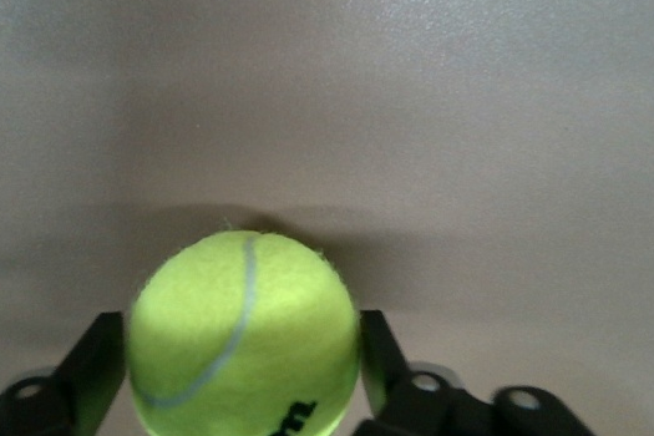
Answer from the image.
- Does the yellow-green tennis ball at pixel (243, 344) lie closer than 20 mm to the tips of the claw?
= no
